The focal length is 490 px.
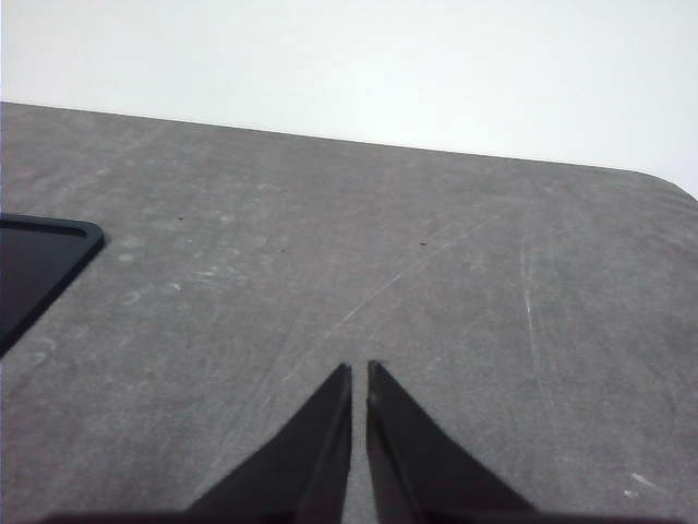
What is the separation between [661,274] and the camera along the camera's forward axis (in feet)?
1.529

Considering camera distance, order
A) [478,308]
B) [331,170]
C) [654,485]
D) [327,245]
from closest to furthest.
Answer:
[654,485] → [478,308] → [327,245] → [331,170]

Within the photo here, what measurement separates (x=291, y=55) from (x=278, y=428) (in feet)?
1.722

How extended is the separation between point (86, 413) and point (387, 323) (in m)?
0.193

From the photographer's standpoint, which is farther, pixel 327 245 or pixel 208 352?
pixel 327 245

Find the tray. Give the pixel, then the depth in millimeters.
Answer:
(38, 263), 364 millimeters

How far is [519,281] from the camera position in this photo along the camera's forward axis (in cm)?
42.7

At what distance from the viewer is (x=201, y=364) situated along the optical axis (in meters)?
0.302

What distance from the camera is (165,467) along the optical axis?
240 millimetres

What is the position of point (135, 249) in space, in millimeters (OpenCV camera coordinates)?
(-181, -9, 402)

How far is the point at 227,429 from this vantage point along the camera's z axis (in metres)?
0.263

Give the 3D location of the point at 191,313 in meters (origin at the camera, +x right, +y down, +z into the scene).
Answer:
(-0.115, 0.037, 0.341)

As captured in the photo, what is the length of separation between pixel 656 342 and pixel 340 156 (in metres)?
0.419

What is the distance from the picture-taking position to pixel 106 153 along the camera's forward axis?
0.568 meters

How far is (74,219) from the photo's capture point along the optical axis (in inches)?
16.35

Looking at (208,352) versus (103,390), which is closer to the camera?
(103,390)

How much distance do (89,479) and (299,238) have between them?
0.260 meters

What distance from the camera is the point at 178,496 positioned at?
0.751 ft
